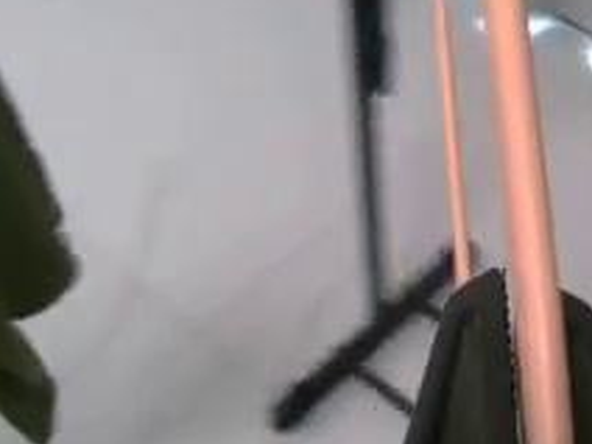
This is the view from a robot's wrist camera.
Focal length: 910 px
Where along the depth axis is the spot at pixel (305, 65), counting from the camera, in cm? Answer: 170 cm, roughly.
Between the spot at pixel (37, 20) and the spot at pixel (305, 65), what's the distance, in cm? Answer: Close to 53 cm.
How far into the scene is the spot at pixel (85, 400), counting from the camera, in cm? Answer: 128 cm or so.
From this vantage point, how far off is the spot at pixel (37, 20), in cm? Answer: 185 cm.
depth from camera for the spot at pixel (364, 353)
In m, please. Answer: Around 1.28 m.
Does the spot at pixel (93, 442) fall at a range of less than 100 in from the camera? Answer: yes
